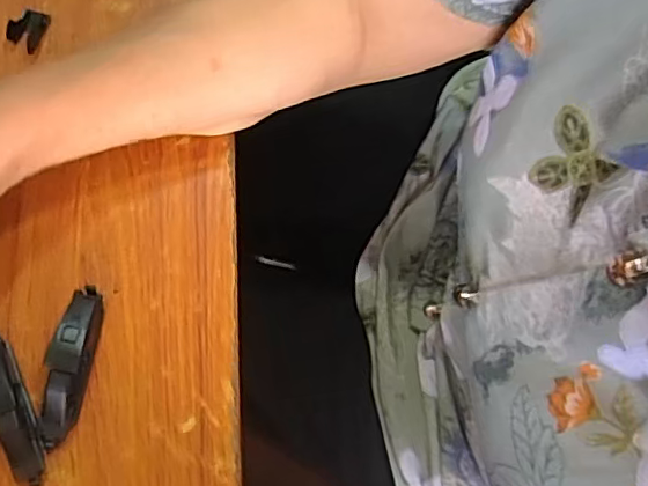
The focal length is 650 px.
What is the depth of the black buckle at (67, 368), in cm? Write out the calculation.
Edge pixels: (88, 286), (47, 450)
True size: about 8.7 cm
Size in the image = sqrt((88 - 47)^2 + (450 - 286)^2) = 169 px
Depth = focal length * true size / size in the image = 650 * 8.7 / 169 = 33.5 cm
